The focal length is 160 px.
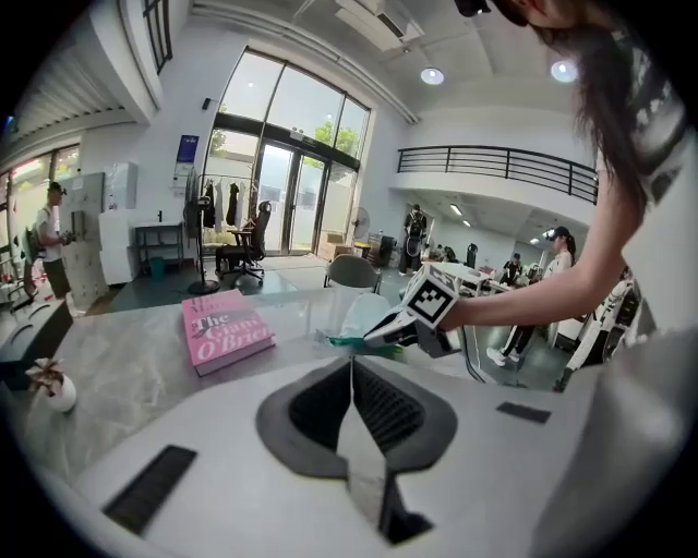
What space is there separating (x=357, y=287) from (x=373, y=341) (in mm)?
982

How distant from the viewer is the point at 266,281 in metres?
2.26

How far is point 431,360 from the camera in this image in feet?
1.15

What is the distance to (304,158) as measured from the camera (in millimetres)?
3057

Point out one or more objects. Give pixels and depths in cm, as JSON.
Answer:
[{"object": "pouch", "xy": [360, 314], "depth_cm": 42.0}]

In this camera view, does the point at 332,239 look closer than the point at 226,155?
No

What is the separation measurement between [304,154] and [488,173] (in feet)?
13.49

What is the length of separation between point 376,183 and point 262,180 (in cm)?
283.3

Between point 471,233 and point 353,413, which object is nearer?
point 353,413

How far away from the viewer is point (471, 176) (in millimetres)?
2917

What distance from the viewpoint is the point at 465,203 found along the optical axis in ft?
12.06

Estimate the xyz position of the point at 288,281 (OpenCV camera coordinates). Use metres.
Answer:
(-0.914, 0.077, 2.398)

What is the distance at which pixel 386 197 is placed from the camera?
437.2cm

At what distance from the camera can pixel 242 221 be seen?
238.1cm

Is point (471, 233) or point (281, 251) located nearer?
point (281, 251)

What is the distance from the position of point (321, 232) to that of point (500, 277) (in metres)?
4.39

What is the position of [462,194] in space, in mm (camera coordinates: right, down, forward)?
(2757, -1991, 3257)

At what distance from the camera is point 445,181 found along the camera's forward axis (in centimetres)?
337.8
